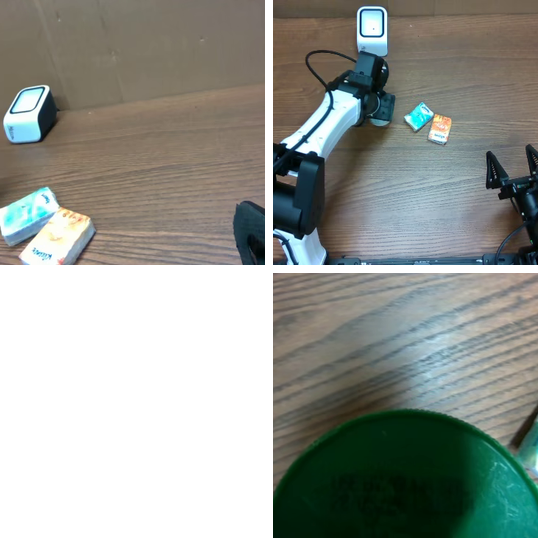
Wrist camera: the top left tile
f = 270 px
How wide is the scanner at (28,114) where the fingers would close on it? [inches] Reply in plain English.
The scanner at (28,114) is roughly 4.7 in across.
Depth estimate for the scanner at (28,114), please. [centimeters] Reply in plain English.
The camera is separated from the scanner at (28,114) by 57.0 cm.
